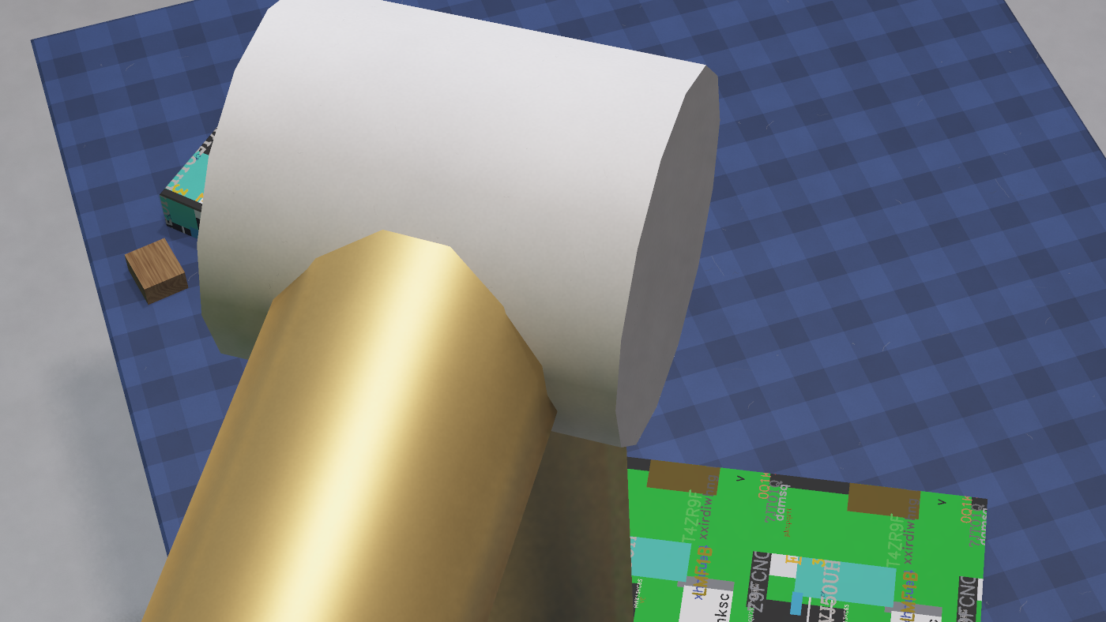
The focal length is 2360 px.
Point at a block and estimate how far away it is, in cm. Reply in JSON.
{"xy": [156, 271], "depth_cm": 129.5}
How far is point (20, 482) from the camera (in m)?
2.014
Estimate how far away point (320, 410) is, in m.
0.535
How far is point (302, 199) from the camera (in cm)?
56.2
